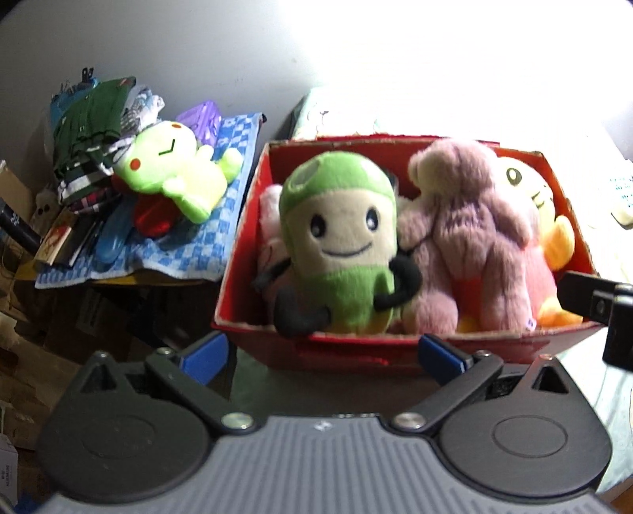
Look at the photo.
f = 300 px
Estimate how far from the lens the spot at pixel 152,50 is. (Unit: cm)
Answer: 46.4 cm
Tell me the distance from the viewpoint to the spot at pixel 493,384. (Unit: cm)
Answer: 8.0 cm
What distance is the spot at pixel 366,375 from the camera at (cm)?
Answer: 26.7 cm
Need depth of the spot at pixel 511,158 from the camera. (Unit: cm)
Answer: 23.6 cm
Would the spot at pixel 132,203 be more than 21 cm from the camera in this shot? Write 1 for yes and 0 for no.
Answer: 1
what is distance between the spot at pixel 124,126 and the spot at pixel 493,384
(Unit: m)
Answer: 0.630 m
